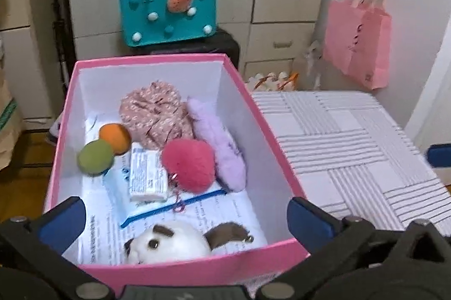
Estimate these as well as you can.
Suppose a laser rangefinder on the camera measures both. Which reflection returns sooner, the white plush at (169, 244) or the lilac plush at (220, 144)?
the white plush

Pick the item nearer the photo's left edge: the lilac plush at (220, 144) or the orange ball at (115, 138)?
the orange ball

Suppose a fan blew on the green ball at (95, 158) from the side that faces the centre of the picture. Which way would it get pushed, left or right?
left

